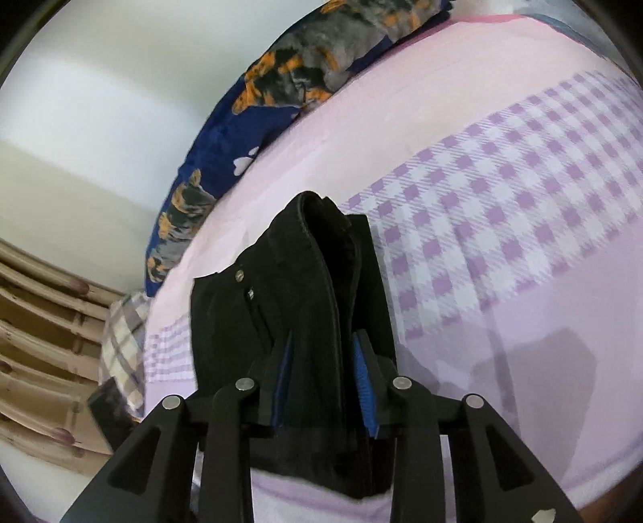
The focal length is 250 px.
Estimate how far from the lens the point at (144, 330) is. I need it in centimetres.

Its depth is about 70.1 cm.

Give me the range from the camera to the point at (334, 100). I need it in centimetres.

Looks like 31.7 cm.

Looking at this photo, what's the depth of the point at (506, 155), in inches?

Estimated at 5.0 in.

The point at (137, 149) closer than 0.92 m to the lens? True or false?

true

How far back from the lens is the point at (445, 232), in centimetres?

Roughly 15.0 cm.

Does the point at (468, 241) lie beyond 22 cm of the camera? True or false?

false

